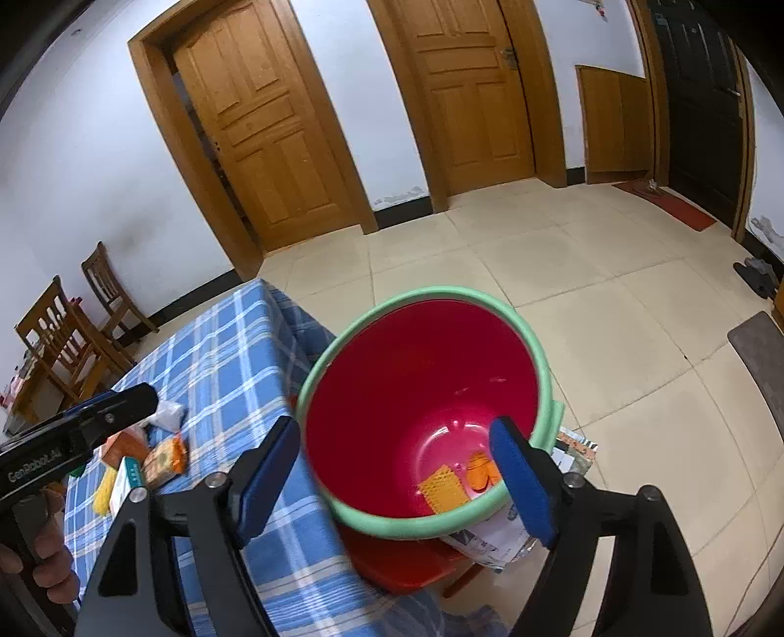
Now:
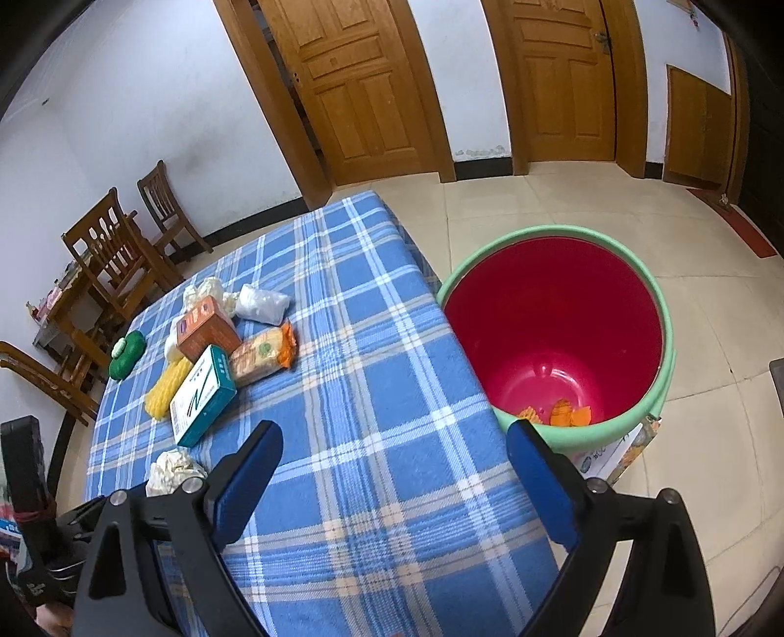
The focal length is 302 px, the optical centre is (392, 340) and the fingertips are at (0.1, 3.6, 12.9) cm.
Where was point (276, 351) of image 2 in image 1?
[169, 461]
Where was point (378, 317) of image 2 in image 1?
[241, 424]
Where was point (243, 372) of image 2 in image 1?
[151, 478]
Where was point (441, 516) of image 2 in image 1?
[285, 599]
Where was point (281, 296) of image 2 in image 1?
[176, 406]
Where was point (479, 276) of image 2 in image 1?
[347, 359]
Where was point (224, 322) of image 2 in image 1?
[131, 437]
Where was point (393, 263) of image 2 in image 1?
[258, 365]
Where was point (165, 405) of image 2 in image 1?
[105, 505]
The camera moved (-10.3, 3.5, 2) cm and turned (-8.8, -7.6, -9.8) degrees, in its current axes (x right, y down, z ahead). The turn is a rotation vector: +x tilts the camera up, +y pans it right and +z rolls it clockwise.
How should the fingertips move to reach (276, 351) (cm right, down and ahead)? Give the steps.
Same point in image 1: (169, 461)
Lens distortion: too large to triangulate
Estimated depth ≈ 23.4 cm
Right of the camera ≈ -9.6 cm
Down from the camera ≈ 0.9 cm
From the fingertips = (right, down, depth) - fingertips = (-9.6, 0.9, 23.4) - (0.1, 3.6, 12.9) = (-9.7, -2.7, 10.5) cm
Would closing now pinch that exact spot? no
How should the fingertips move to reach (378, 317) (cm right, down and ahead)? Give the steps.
Same point in image 1: (241, 424)
Lens distortion: too large to triangulate
Estimated depth ≈ 25.3 cm
Right of the camera = (x - centre x) * depth / focal length = (378 - 392) * 25.3 / 302 = -1.2 cm
Down from the camera = (y - centre y) * depth / focal length = (317 - 340) * 25.3 / 302 = -1.9 cm
From the fingertips = (right, down, depth) - fingertips = (-1.2, -1.9, 25.3) - (0.1, 3.6, 12.9) = (-1.3, -5.5, 12.4) cm
Would closing now pinch that exact spot? no
